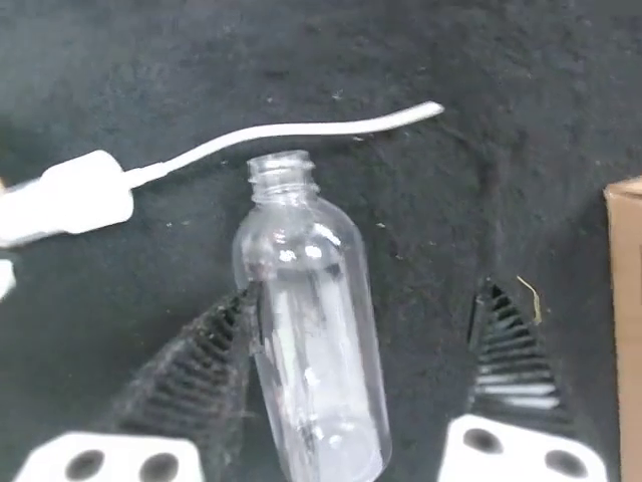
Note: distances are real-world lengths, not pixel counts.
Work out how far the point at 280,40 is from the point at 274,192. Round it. about 5 cm
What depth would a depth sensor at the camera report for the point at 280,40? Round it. about 15 cm
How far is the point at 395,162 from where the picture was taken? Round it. about 17 cm
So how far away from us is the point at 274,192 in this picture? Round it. about 14 cm
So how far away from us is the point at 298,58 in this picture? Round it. about 16 cm
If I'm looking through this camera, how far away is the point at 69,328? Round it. about 17 cm
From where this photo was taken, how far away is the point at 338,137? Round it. about 16 cm
